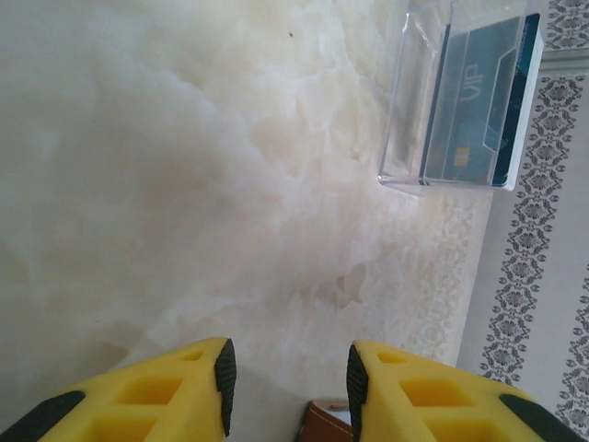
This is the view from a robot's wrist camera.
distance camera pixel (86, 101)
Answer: About 8.0 centimeters.
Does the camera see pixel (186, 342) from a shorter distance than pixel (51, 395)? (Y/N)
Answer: N.
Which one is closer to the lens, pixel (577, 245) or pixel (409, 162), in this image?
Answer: Pixel (409, 162).
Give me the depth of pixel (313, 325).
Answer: About 18.6 centimeters.
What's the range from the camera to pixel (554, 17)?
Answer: About 61.1 centimeters.
